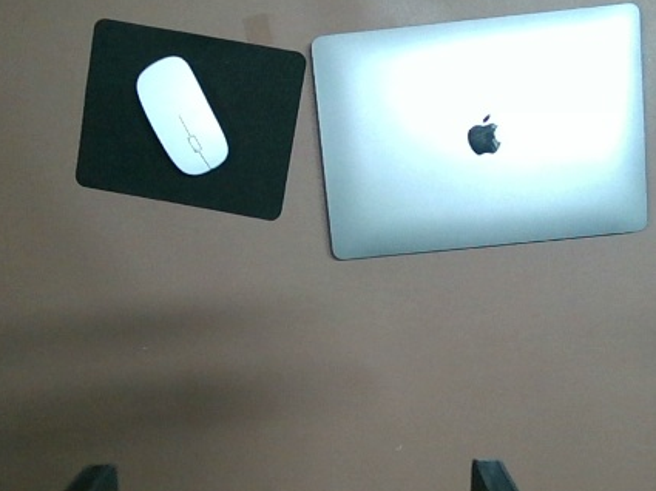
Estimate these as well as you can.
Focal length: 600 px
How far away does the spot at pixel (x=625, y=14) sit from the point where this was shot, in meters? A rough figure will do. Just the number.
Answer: 0.54
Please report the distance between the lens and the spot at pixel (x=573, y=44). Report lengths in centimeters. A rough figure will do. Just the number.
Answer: 55
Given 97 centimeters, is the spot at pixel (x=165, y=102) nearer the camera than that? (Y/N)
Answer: Y.
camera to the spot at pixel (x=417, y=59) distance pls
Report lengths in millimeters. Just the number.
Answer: 557
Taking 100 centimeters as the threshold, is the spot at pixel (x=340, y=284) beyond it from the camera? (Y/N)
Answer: N.
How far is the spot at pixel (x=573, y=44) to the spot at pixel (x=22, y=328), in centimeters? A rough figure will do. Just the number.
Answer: 61
